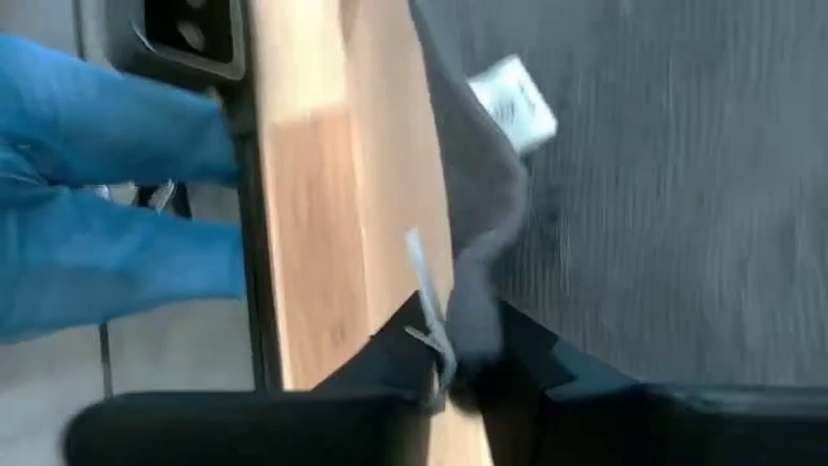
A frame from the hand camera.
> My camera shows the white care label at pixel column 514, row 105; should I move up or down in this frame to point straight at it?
Up, as the camera sees it.
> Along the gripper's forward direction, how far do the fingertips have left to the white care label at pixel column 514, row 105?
Roughly 4.2 cm.
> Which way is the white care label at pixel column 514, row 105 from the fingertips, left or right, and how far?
About 2.1 cm to the right.
